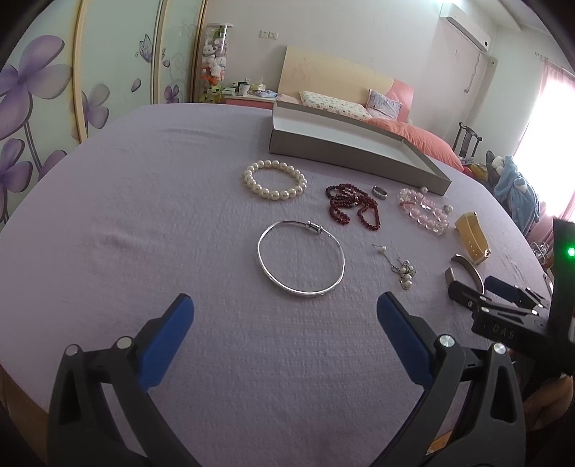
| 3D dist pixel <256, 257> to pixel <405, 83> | 2.687 metres. |
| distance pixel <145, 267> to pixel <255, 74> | 2.291 metres. |
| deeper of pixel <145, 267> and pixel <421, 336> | Pixel <145, 267>. |
